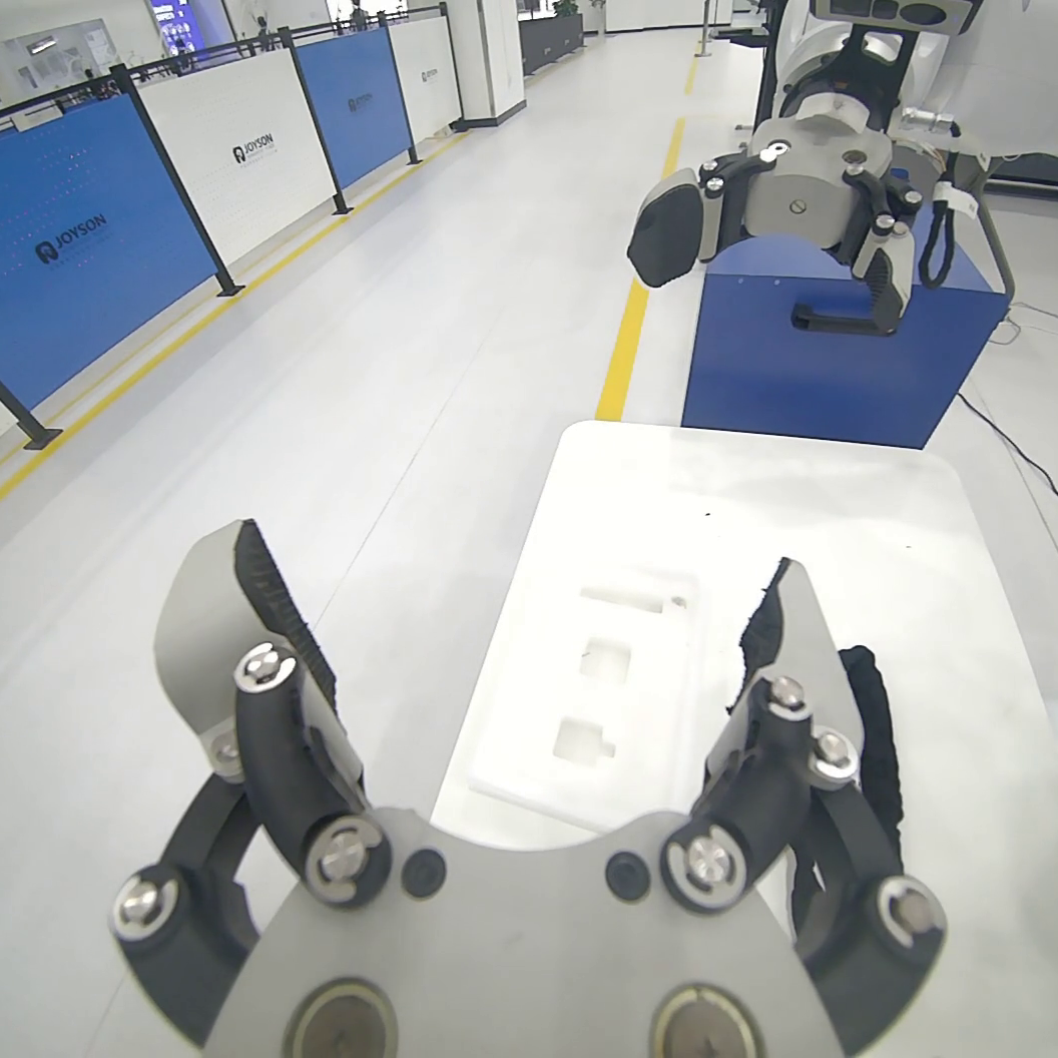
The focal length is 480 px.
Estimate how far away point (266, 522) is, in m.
1.59
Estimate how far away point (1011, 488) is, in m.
1.40
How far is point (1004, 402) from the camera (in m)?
1.64
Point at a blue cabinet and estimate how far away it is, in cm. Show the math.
Position in the image: (819, 372)
Endpoints: (697, 325), (981, 352)
Apparent size = √((981 − 697)² + (352 − 325)²) = 285 px
Physical size ≈ 40.5 cm
Distance = focal length × physical size ÷ apparent size = 480 × 40.5 ÷ 285 = 68.2 cm
